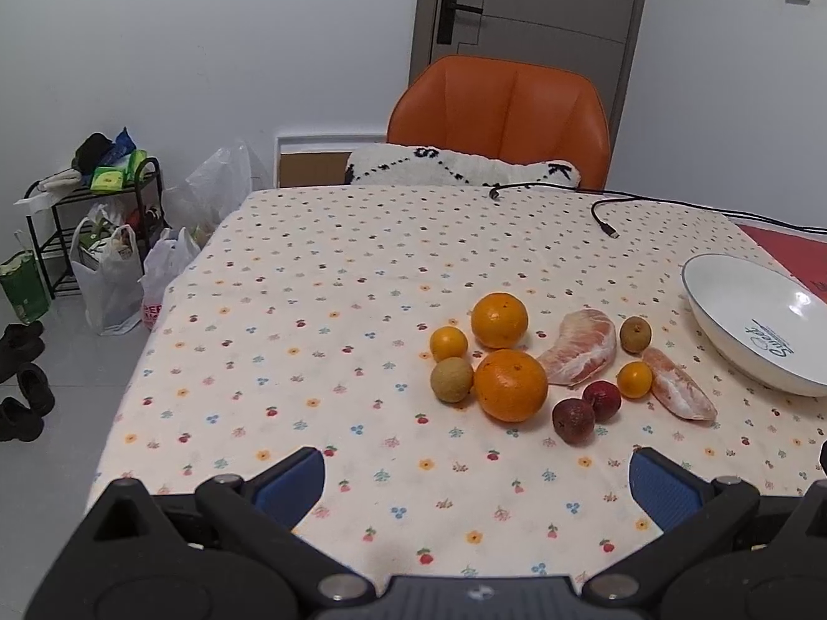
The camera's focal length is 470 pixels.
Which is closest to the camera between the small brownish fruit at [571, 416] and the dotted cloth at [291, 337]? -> The small brownish fruit.
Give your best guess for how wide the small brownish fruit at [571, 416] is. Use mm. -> 24 mm.
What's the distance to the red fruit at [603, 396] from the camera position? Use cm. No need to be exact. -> 27 cm.
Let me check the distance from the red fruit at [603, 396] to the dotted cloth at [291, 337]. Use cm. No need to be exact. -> 21 cm.
